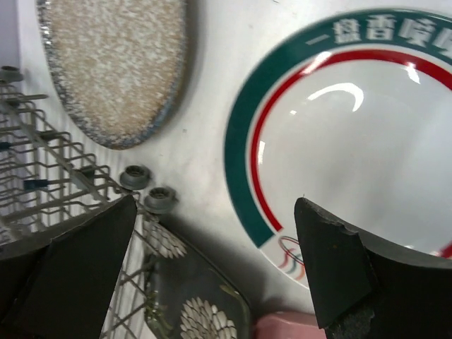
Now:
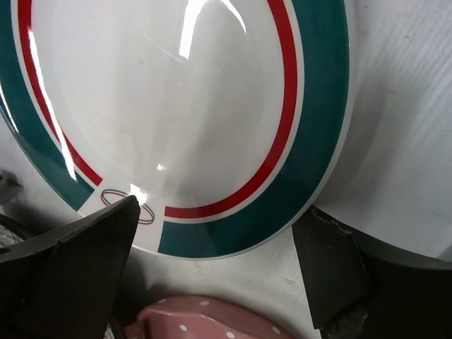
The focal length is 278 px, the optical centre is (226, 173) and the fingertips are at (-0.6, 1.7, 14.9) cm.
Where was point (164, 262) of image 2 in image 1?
[287, 280]
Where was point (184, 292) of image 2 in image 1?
[298, 310]
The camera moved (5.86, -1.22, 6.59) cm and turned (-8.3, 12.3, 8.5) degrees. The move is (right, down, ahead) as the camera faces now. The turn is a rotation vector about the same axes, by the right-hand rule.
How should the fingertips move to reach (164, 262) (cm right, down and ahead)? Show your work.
In image 1: (287, 280)
Lens distortion: small
With the camera's turn undone = (287, 280) rotated by (8.3, -12.3, -8.5) degrees = (236, 229)
Shift in x = 236 − 164 = 72 px
Pixels from centre = 236 − 226 = 10 px
Depth = (focal length × move right − pixels from centre × move ahead) / shift = (278 × 5.86 − 10 × 6.59) / 72 = (1629.08 − 65.9) / 72 = 1563.18 / 72 = 21.7 cm
Right of the camera = (x − centre x) × depth / focal length = (164 − 226) × 21.7 / 278 = -4.8 cm
Down from the camera = (y − centre y) × depth / focal length = (262 − 173) × 21.7 / 278 = 6.9 cm
From the fingertips = (right, down, depth) − fingertips = (-4.8, 6.9, 21.7) − (-0.6, 1.7, 14.9) = (-4.2, 5.2, 6.8) cm
Would closing now pinch that exact spot? no
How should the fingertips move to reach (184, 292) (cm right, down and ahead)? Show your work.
In image 1: (298, 310)
Lens distortion: small
With the camera's turn undone = (298, 310) rotated by (8.3, -12.3, -8.5) degrees = (249, 252)
Shift in x = 249 − 184 = 65 px
Pixels from centre = 249 − 226 = 23 px
Depth = (focal length × move right − pixels from centre × move ahead) / shift = (278 × 5.86 − 23 × 6.59) / 65 = (1629.08 − 151.57) / 65 = 1477.51 / 65 = 22.7 cm
Right of the camera = (x − centre x) × depth / focal length = (184 − 226) × 22.7 / 278 = -3.4 cm
Down from the camera = (y − centre y) × depth / focal length = (292 − 173) × 22.7 / 278 = 9.7 cm
From the fingertips = (right, down, depth) − fingertips = (-3.4, 9.7, 22.7) − (-0.6, 1.7, 14.9) = (-2.8, 8.0, 7.8) cm
Would closing now pinch that exact spot? no
